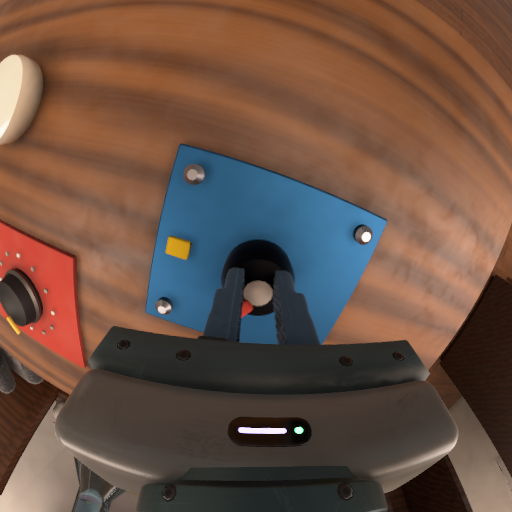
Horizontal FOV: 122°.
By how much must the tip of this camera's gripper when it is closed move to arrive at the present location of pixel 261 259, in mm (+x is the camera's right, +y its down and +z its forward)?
(2, -16, -2)

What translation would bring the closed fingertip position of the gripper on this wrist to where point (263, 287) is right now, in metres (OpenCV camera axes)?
(0.003, 0.003, -0.001)

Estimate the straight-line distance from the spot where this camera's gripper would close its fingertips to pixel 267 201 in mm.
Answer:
61

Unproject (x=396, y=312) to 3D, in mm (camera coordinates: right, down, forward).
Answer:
(152, 61, 224)

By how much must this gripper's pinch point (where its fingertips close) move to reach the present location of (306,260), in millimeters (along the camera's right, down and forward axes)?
(39, -14, 31)

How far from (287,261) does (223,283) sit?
0.049 meters

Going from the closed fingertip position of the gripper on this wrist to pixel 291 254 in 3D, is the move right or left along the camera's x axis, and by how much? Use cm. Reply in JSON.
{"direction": "right", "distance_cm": 2.7}

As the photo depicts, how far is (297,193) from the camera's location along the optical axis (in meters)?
0.174

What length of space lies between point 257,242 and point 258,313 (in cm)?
5.3

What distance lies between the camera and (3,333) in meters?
0.258

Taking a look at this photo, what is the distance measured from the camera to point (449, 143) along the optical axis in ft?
0.522

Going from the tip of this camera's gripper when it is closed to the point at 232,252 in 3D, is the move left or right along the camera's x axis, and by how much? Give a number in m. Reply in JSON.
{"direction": "left", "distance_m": 0.020}

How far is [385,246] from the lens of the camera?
0.647 ft

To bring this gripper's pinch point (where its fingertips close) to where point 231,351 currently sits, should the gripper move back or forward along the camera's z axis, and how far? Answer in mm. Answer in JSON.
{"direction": "back", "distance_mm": 93}

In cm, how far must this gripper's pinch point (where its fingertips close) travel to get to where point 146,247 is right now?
10.8

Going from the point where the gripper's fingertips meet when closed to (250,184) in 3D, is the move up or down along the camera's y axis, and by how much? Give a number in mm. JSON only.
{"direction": "up", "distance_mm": 71}

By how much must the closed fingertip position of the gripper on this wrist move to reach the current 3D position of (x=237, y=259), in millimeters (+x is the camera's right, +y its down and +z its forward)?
(-15, -16, 3)

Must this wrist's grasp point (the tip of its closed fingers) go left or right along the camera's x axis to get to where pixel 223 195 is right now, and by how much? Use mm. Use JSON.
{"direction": "left", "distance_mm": 26}

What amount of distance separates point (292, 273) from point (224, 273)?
4.9 centimetres

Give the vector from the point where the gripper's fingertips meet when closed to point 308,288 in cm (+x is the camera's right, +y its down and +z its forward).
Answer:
(4.3, 1.0, 4.0)
